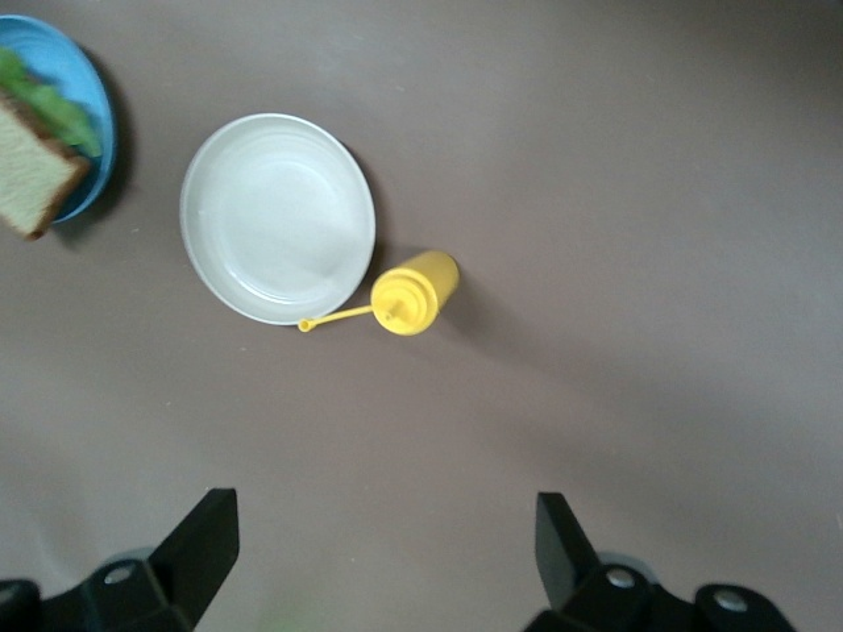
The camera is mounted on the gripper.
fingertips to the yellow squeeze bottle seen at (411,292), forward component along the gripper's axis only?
about 19.1 cm
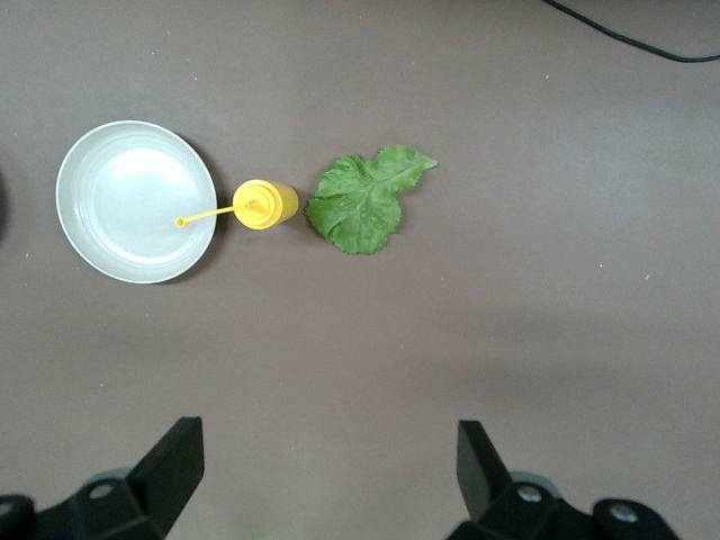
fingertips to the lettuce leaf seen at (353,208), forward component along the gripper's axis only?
about 39.3 cm
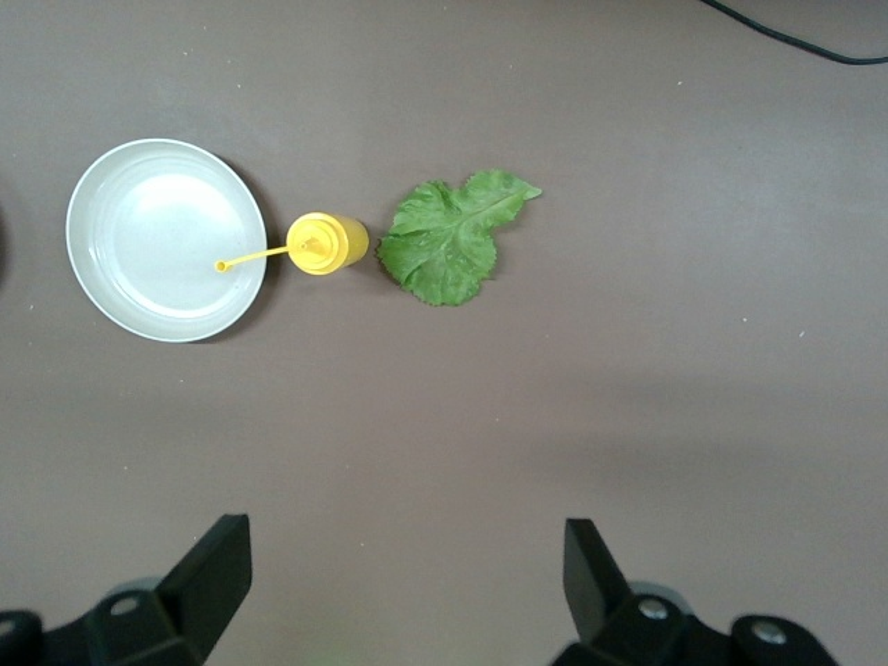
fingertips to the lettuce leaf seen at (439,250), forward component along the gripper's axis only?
about 38.9 cm
